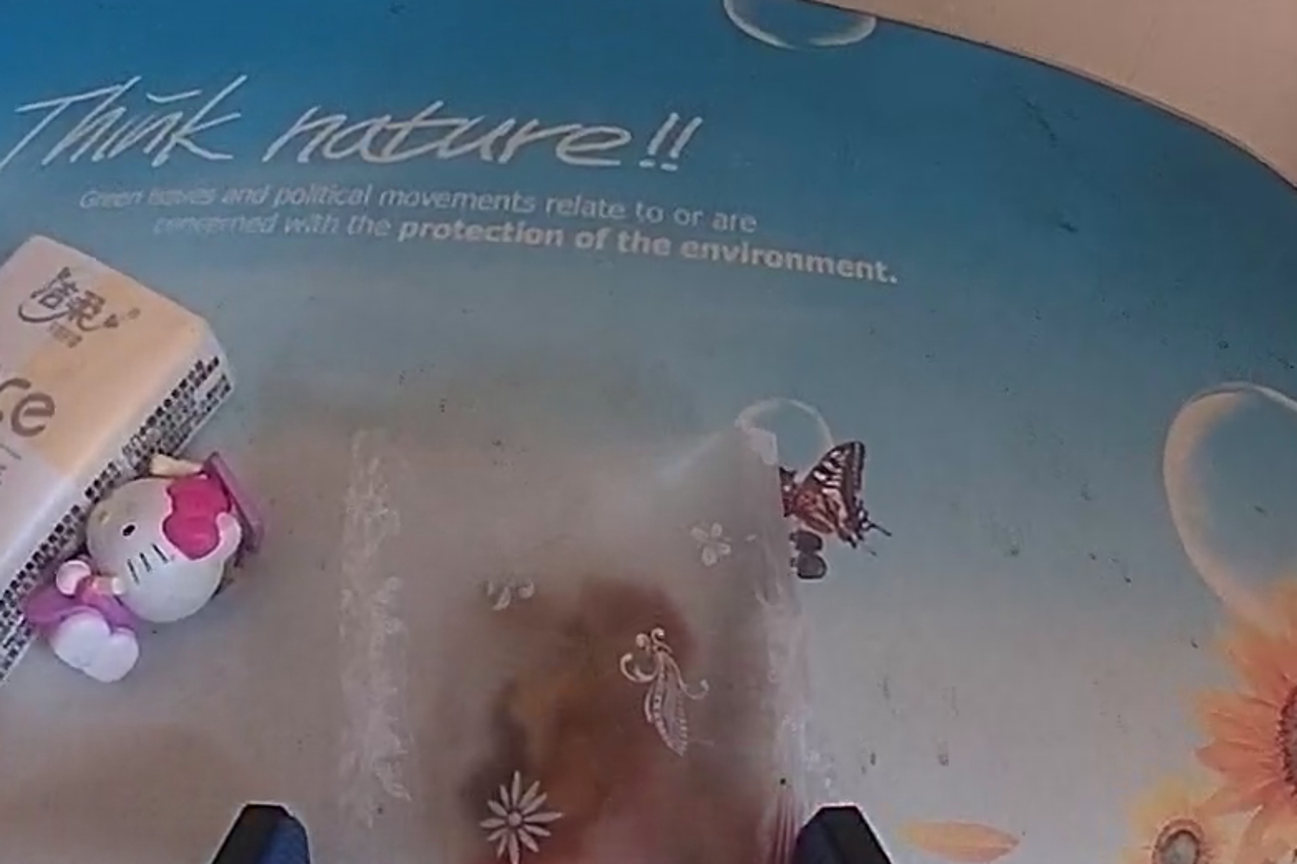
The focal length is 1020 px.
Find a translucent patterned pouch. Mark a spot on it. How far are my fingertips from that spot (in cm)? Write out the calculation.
Where the fingertips would meet: pixel (557, 833), depth ≈ 12.9 cm
Translucent patterned pouch: pixel (579, 748), depth ≈ 14.0 cm
Forward = object depth - fingertip depth = 14.0 - 12.9 = 1.1 cm
Right of the fingertips ≈ 0.3 cm
Down from the fingertips ≈ -0.9 cm
Straight-line distance = √(forward² + right² + down²) = √(1.1² + 0.3² + (-0.9)²) = 1.5 cm
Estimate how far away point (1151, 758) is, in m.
0.134
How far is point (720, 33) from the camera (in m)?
0.203
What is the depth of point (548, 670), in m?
0.145
